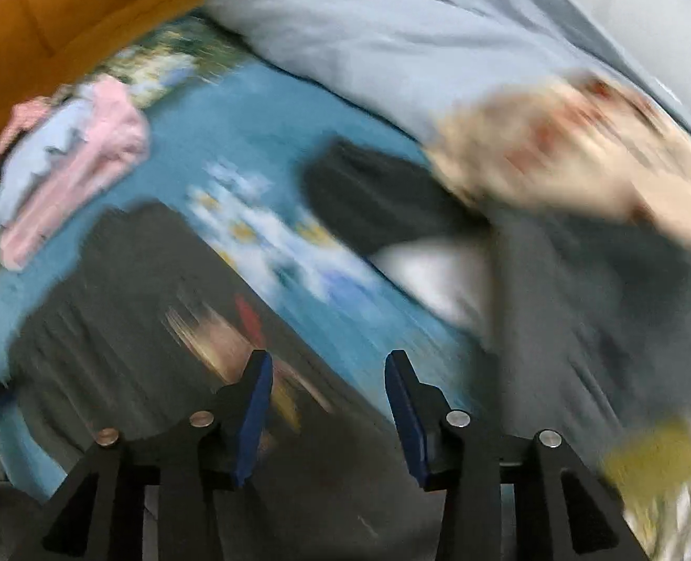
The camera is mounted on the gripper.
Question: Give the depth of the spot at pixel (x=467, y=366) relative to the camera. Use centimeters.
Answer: Roughly 24.3 centimeters.

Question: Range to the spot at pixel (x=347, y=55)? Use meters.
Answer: Roughly 0.352 meters.

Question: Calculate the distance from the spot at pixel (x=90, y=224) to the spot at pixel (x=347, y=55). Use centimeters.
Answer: Roughly 40.7 centimeters.

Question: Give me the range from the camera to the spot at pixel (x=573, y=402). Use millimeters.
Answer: Roughly 143 millimeters.

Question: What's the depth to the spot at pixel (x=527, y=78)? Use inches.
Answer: Roughly 13.2 inches.

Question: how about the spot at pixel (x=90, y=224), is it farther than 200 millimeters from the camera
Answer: Yes.

